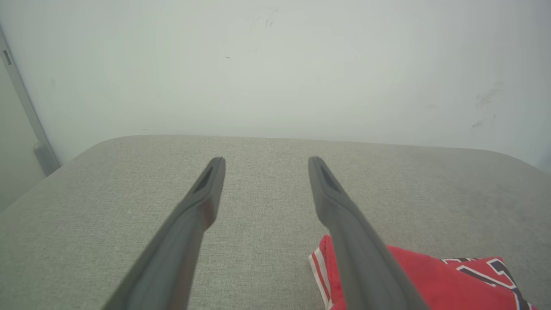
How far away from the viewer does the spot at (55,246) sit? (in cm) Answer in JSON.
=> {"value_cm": 22.7}
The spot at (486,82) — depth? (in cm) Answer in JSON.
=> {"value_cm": 62.8}
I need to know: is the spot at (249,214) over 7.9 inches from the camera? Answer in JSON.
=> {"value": true}
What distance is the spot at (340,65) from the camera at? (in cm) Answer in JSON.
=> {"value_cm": 59.8}
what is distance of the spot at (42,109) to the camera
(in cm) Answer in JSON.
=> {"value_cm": 63.9}
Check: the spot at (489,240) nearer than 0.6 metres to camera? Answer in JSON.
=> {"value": true}
